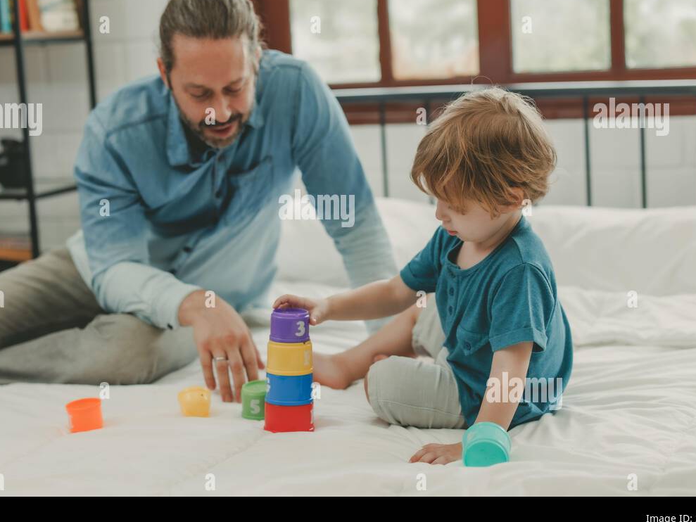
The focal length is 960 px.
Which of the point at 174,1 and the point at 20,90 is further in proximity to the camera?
the point at 20,90

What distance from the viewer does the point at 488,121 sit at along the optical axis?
1325 millimetres

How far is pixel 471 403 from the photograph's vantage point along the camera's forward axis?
140cm

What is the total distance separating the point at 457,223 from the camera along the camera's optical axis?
1.35 metres

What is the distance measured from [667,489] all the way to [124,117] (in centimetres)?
118

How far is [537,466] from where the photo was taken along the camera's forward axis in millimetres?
1120

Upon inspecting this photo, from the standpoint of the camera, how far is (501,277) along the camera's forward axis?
1325mm

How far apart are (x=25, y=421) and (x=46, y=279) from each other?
1.72 ft

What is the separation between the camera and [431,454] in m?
1.24

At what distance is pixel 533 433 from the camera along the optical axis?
1.34 meters

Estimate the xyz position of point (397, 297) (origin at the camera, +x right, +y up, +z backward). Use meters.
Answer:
(0.08, -0.06, -1.57)

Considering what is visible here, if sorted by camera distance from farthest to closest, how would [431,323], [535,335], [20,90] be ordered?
[20,90] > [431,323] > [535,335]

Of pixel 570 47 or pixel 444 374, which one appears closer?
pixel 444 374

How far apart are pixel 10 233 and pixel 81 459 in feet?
5.66

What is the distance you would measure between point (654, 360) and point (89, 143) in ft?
3.59

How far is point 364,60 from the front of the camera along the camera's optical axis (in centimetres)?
278

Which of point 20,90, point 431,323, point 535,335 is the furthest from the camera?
point 20,90

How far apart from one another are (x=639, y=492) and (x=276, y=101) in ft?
3.45

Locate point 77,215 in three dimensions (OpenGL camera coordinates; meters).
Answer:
(-0.85, 0.14, -3.00)

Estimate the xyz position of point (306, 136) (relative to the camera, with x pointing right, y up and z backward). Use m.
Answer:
(-0.08, 0.24, -1.86)

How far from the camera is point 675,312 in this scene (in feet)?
5.96

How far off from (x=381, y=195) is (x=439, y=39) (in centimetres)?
47

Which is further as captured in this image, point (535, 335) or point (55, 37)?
point (55, 37)
